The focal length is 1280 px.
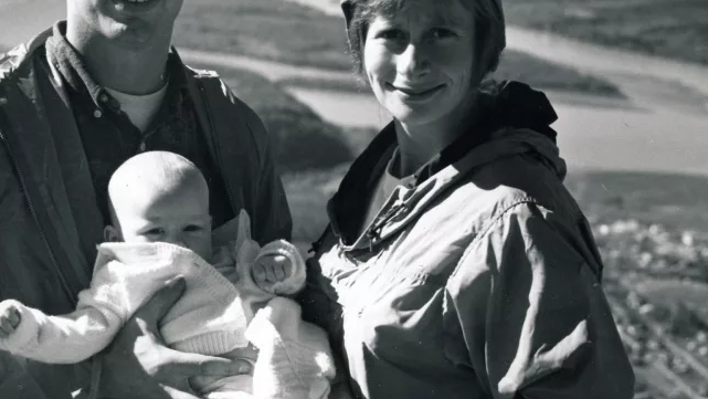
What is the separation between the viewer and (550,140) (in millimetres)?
2201

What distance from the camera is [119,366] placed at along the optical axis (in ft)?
7.40

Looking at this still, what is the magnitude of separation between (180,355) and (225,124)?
65cm

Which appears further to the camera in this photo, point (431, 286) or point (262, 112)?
point (262, 112)

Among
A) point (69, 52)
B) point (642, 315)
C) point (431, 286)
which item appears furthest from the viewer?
point (642, 315)

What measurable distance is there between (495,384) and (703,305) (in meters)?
5.06

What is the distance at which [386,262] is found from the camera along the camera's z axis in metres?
2.16

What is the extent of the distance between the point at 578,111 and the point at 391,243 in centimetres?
496

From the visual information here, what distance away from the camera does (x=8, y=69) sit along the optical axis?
243 cm

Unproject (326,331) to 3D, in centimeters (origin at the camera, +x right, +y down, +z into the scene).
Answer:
(-5, 23, 227)

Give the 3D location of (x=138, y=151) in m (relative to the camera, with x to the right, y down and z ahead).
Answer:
(-0.42, -0.09, 2.52)

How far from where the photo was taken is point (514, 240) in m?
1.99

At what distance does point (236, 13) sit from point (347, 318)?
5.15 m

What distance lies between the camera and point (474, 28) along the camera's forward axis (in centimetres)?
215

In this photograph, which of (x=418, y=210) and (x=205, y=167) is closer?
(x=418, y=210)

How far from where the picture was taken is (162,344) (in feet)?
7.33

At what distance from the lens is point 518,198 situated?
79.8 inches

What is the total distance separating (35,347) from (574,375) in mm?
888

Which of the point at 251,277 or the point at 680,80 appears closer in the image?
the point at 251,277

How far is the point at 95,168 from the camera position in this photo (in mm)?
2482

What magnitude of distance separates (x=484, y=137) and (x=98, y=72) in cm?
82

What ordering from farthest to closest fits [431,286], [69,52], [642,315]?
[642,315] → [69,52] → [431,286]

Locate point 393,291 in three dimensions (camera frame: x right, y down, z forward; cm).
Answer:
(6, 15, 209)
